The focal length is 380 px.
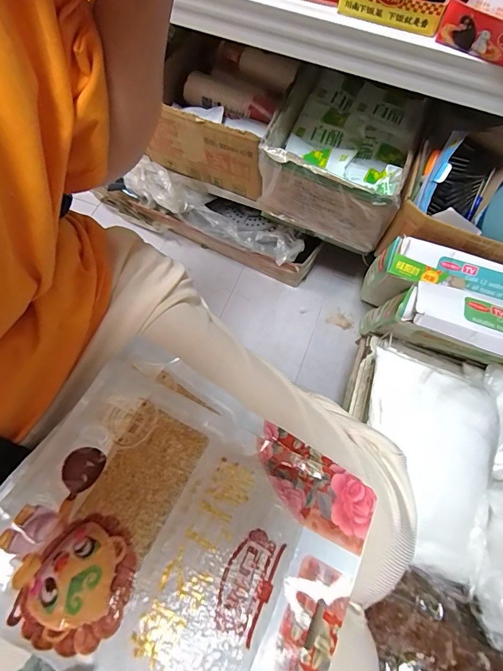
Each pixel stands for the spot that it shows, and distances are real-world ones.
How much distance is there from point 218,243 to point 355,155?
34.2 centimetres

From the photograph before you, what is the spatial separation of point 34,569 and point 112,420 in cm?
8.9

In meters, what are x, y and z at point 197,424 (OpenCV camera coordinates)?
(-0.037, 0.058, 0.316)

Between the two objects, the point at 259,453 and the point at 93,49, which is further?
the point at 259,453

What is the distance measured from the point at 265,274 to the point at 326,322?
0.581ft

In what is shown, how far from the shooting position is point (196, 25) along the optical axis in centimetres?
42.6

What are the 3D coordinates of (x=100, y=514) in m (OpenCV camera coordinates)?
(-0.094, 0.106, 0.291)

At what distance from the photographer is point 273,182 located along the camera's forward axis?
0.593m

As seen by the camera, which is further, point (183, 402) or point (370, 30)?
point (370, 30)

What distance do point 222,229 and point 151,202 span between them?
0.163 meters

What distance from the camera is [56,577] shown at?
28.1 cm

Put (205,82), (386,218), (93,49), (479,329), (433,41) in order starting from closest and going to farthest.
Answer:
1. (93,49)
2. (433,41)
3. (479,329)
4. (386,218)
5. (205,82)

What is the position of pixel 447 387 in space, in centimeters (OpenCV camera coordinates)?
(26.1, 5.8, 50.8)

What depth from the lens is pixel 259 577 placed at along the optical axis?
10.71 inches

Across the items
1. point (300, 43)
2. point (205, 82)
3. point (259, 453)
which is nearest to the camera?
point (259, 453)

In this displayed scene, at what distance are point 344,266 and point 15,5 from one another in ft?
2.554

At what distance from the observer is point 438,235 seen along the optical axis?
521 mm

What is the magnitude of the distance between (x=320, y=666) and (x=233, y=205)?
0.746m

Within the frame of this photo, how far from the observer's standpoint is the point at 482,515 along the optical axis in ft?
1.608

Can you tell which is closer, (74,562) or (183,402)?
(74,562)

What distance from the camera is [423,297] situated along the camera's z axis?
489 millimetres

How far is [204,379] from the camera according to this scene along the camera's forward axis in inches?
13.57

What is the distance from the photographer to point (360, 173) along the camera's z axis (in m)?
0.592
